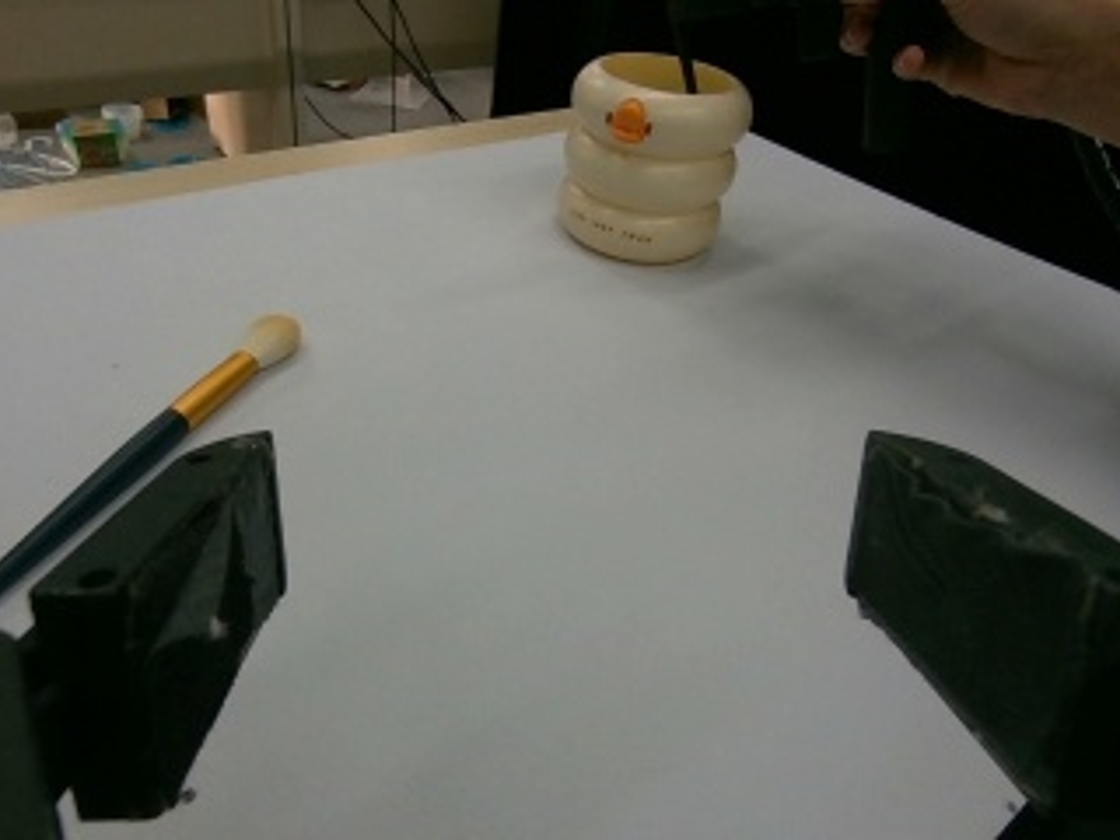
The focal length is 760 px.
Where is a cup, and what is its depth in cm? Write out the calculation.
Pixel: (652, 134)
Endpoints: (568, 140), (732, 177)
Apparent span = √((732 − 568)² + (177 − 140)²) = 168 px
Actual span ≈ 9.7 cm
Depth = focal length × actual span ÷ apparent span = 760 × 9.7 ÷ 168 = 43.9 cm
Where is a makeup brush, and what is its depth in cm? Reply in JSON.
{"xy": [274, 337], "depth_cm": 34.3}
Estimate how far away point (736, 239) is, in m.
0.505
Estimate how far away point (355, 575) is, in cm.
26.2
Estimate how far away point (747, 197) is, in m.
0.560
